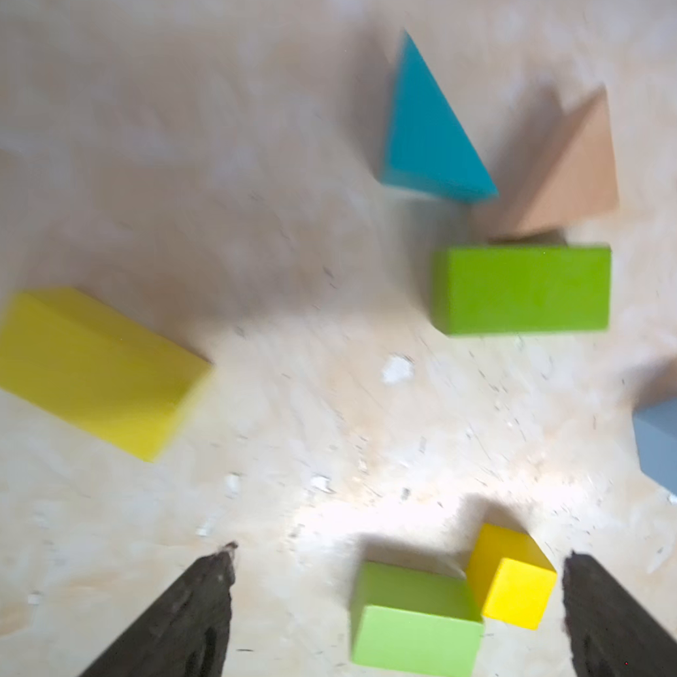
Query: Which is positioned farther from the gripper's fingertips, the larger yellow block at (72, 357) or the green bar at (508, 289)?
Result: The larger yellow block
Query: Imagine someone sliding the yellow cube at (511, 577) over to the larger yellow block at (72, 357). Right or left, in the image?
Result: Left
Query: Image-space vertical direction needed to move the yellow cube at (511, 577) onto the larger yellow block at (72, 357): up or down?
Result: Up
